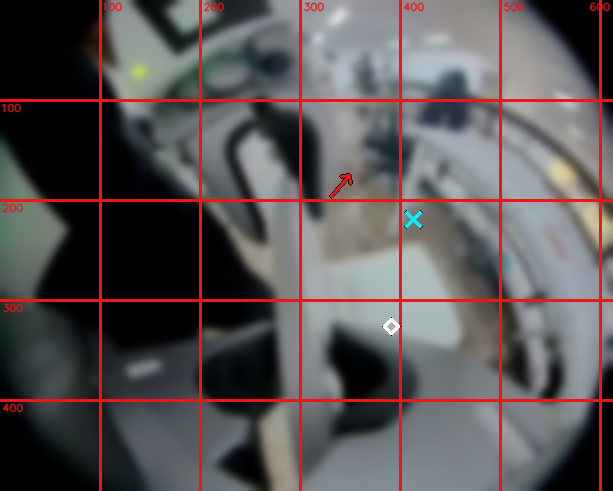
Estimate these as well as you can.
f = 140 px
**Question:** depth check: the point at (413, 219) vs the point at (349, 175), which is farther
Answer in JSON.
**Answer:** {"answer": "point at (349, 175)"}

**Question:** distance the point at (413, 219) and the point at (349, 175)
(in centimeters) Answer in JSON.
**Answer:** {"answer_cm": 87.6}

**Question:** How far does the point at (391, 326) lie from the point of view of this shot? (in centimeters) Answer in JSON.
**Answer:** {"answer_cm": 35.7}

